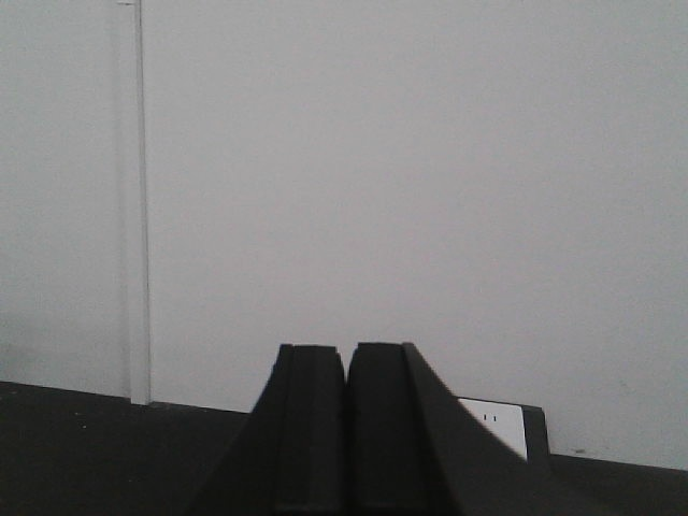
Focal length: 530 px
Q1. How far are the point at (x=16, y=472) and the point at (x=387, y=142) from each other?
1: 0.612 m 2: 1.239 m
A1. 1

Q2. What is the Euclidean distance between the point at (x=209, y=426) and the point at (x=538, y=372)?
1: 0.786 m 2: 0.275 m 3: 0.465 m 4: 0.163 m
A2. 3

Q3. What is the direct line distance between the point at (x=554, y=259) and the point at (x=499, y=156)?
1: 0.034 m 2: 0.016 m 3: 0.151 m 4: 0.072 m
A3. 3

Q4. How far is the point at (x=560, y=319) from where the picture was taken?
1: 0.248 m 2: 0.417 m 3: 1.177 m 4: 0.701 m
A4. 4

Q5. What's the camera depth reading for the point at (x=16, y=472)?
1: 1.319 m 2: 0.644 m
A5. 2

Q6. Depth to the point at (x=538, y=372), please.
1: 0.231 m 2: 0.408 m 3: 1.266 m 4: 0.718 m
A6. 4

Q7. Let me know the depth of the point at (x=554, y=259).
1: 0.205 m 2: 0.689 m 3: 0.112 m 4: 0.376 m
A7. 2

